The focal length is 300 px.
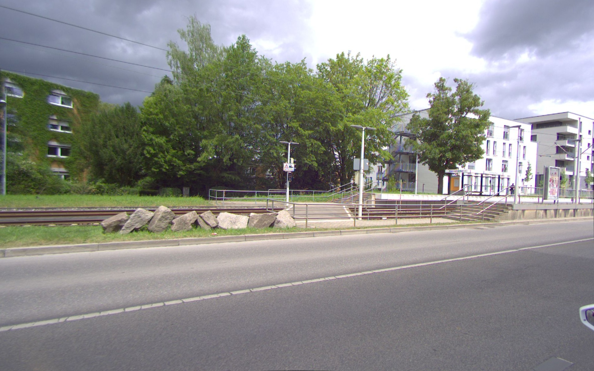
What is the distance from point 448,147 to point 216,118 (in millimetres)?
26170

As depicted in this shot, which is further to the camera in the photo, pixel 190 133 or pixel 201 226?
pixel 190 133

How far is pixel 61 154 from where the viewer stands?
107 ft

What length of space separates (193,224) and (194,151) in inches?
953

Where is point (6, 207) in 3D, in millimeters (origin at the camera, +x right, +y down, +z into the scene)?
(-12468, 831, 12980)

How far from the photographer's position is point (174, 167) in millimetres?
28058

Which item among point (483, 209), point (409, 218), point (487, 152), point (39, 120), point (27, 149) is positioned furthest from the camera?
point (487, 152)

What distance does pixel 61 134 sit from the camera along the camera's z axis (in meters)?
32.3

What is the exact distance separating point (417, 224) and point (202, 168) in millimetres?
24858

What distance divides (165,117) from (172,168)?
6.08 metres

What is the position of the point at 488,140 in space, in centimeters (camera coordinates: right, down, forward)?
(3269, -792, 5271)

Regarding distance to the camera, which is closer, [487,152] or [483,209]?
[483,209]

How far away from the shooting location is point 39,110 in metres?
30.5

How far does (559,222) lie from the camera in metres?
15.0

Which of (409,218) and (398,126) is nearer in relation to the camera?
(409,218)

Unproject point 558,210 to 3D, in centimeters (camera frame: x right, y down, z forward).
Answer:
(1573, 132, 1845)

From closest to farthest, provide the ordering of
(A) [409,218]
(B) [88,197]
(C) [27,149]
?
(A) [409,218] < (B) [88,197] < (C) [27,149]

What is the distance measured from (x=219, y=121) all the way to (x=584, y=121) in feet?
281

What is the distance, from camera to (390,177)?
1830 inches

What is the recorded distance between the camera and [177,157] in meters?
30.2

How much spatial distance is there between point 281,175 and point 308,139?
6.60 m

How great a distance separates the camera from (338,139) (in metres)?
40.6

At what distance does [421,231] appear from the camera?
34.3 ft
